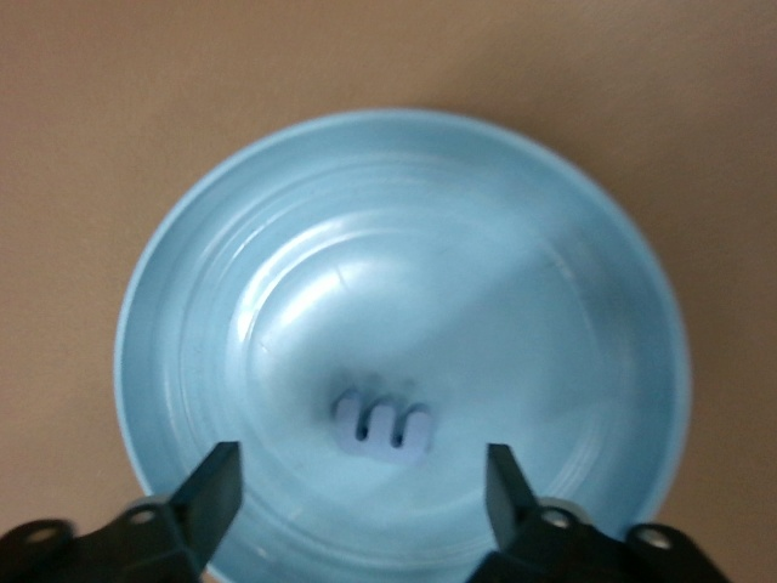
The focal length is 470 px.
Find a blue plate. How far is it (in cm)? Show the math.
Pixel: (417, 266)
Edges: (115, 346), (685, 346)
Size in the image = 685 - 115 = 570 px
Actual size ≈ 19.4 cm
Distance from the camera = focal length * actual size / size in the image = 470 * 19.4 / 570 = 16.0 cm
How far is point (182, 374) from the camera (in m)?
0.19
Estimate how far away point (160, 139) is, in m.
0.18
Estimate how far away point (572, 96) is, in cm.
16.3
